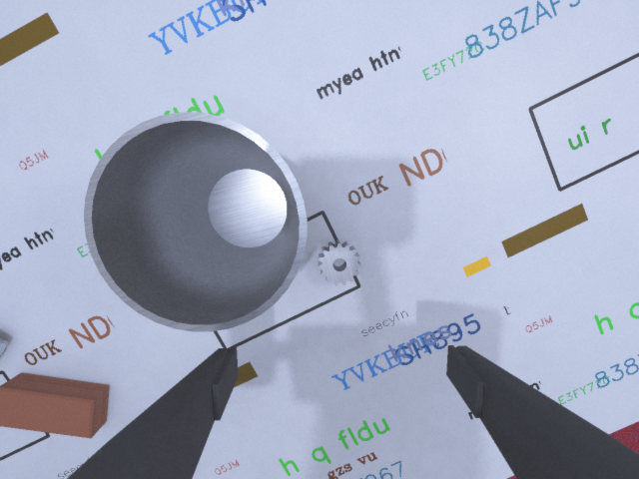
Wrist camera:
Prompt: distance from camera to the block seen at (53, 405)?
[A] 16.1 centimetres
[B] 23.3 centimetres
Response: [B] 23.3 centimetres

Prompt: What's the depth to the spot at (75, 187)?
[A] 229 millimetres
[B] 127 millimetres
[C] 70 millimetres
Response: [A] 229 millimetres

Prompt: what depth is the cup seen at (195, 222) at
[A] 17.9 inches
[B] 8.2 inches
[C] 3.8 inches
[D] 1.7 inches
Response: [B] 8.2 inches

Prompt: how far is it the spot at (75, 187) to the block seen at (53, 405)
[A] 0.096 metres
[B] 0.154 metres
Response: [B] 0.154 metres

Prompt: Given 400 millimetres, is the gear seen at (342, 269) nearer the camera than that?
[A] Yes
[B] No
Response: [A] Yes

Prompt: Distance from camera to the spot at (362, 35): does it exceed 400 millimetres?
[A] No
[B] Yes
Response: [A] No

